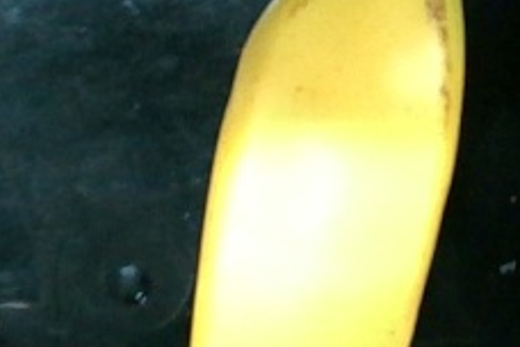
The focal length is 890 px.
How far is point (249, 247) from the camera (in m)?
0.12
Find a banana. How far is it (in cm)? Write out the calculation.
Position in the image: (338, 131)
Edges: (200, 265), (418, 303)
Span in the image = sqrt((418 - 200)^2 + (303 - 265)^2) = 221 px
True span ≈ 3.2 cm
Depth = focal length * true span / span in the image = 890 * 3.2 / 221 = 12.9 cm
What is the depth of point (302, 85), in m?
0.12
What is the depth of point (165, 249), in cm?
18.8
